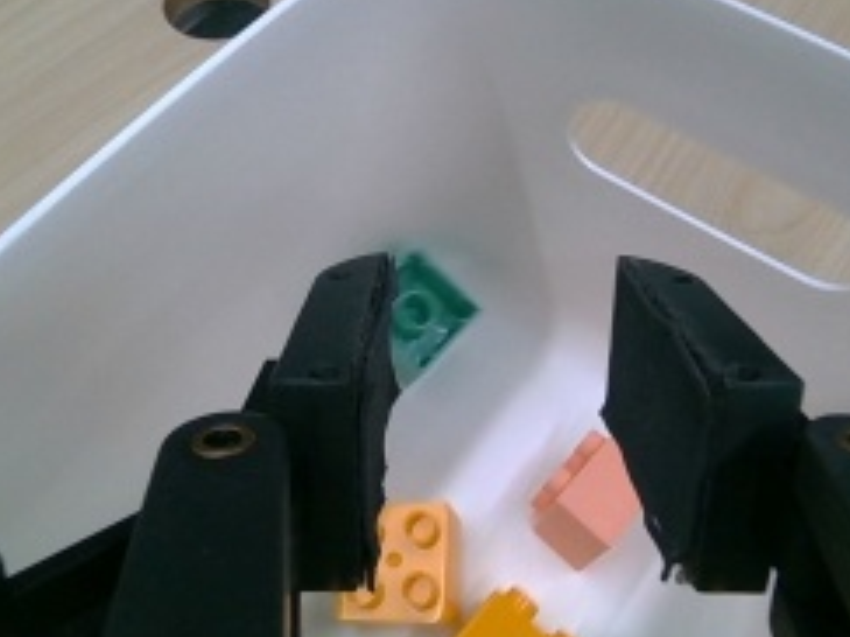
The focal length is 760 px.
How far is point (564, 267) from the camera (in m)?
0.248
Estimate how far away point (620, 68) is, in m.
0.180
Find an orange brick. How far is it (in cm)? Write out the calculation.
Location: (418, 575)
Edges: (400, 505), (400, 621)
Apparent size = 621 - 505 = 116 px
True size: about 3.0 cm
Distance = focal length * true size / apparent size = 760 * 3.0 / 116 = 19.7 cm
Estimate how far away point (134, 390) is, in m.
0.165
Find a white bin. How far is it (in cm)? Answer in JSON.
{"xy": [365, 134], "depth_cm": 19.3}
